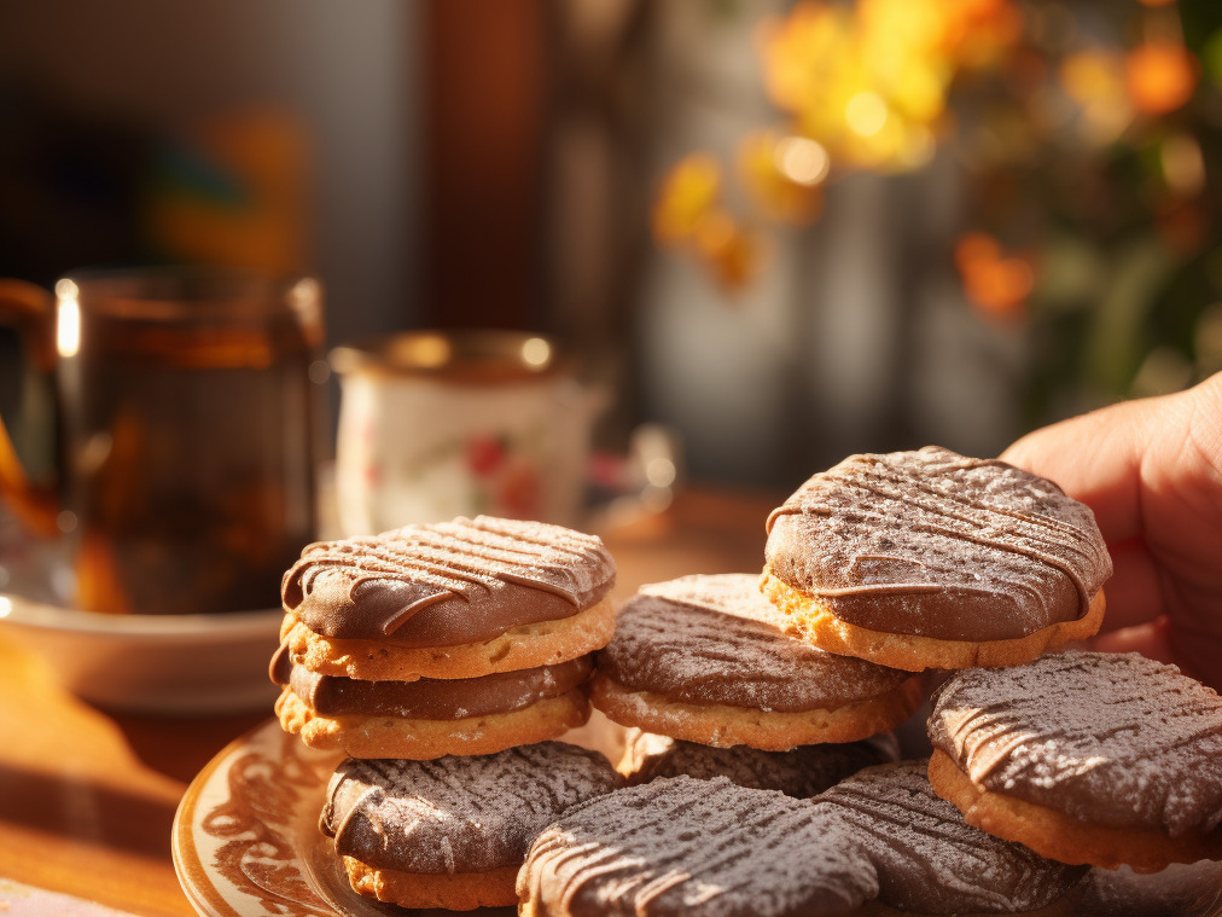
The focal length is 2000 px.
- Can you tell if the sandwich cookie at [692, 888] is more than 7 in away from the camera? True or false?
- true
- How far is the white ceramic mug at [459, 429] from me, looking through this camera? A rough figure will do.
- about 22 in
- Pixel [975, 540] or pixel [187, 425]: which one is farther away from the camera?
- pixel [187, 425]
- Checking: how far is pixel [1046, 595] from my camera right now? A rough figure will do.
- about 15 in
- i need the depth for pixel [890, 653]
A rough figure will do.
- about 15 in
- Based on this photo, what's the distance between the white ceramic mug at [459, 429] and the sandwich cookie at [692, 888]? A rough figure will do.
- about 10 in
